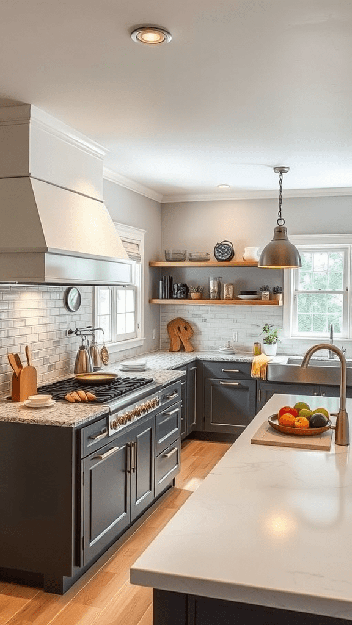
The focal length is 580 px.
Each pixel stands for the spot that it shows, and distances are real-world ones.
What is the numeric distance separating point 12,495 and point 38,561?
371mm

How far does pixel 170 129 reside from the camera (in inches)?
151

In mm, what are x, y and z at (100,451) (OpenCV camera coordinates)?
(-426, 785, 3254)

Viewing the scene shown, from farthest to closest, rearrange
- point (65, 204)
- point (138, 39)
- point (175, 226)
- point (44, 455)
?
point (175, 226) → point (65, 204) → point (44, 455) → point (138, 39)

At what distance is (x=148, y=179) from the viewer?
553cm

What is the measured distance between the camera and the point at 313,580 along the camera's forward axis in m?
1.32

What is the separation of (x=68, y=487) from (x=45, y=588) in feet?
1.85

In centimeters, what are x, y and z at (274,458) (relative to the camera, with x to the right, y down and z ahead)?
(39, 59, 231)

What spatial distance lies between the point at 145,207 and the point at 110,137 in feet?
6.93

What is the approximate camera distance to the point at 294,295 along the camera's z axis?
6.27 meters

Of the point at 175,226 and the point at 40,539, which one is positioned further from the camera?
the point at 175,226

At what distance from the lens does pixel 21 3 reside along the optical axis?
2133 millimetres

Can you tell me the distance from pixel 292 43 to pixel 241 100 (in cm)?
78

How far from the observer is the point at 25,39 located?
245 cm

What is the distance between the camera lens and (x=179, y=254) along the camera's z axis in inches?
252

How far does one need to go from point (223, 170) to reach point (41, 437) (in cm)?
305

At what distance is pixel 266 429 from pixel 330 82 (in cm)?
178

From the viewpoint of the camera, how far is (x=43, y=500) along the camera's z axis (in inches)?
120

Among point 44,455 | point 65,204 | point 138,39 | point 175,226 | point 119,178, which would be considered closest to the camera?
point 138,39

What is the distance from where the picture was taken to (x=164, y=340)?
670 cm

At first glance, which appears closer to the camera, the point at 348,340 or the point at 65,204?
the point at 65,204

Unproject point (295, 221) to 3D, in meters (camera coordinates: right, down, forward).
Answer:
(1.28, -0.98, 6.19)

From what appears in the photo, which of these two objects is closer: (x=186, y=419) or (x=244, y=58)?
(x=244, y=58)
